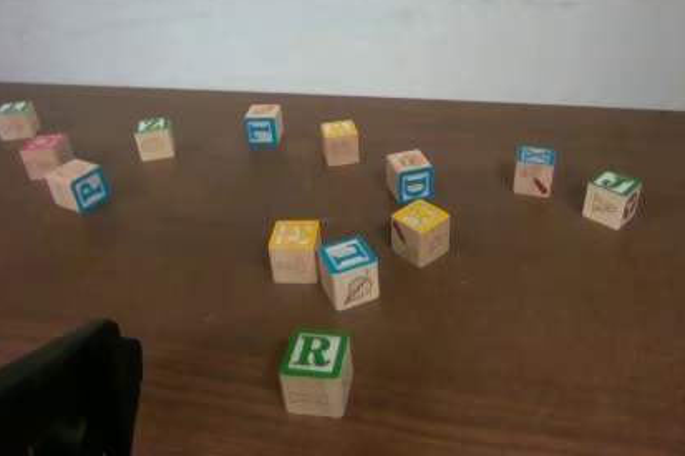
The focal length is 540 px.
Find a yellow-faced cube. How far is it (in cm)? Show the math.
Pixel: (418, 221)
Edges: (421, 201), (421, 266)
Size in pixels = 266 - 201 = 65 px
Real size: about 4.5 cm
Distance = focal length * real size / size in pixels = 540 * 4.5 / 65 = 37.4 cm
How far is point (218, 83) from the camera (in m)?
0.664
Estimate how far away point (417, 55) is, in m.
0.607
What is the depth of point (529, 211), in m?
0.429
